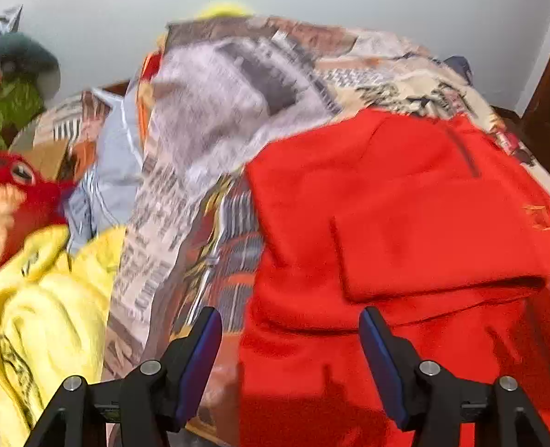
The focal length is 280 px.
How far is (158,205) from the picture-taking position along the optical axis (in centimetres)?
34.7

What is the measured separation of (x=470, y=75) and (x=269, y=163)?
152.8 cm

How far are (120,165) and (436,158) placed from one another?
0.407 m

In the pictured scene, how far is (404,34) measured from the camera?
1.113 m

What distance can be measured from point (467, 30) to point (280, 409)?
1.849m

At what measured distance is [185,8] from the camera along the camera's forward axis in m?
0.926

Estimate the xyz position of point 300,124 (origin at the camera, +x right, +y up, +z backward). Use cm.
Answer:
(3.9, 15.7, -43.1)

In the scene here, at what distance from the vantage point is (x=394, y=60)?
50.2 centimetres

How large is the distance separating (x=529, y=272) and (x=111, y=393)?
1.028 feet

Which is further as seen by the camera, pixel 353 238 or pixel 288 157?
pixel 288 157

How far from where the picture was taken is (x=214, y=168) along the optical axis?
0.391m

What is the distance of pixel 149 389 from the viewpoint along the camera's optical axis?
0.064 meters

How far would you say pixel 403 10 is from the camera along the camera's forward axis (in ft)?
3.267

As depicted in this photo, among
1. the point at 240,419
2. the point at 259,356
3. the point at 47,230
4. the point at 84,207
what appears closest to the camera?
the point at 240,419

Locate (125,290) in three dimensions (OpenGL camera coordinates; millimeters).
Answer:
(-157, -67, -260)

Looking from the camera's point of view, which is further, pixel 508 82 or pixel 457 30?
pixel 508 82

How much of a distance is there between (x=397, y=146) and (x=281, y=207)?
159 mm

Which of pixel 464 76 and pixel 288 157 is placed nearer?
pixel 288 157

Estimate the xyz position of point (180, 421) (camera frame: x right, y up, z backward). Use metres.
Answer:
(-0.027, -0.054, -0.061)

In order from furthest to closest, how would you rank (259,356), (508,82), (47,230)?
(508,82)
(47,230)
(259,356)

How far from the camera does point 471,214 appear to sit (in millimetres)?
230

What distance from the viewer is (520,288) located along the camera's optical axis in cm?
18.4

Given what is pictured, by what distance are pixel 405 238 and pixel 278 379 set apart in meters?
0.164
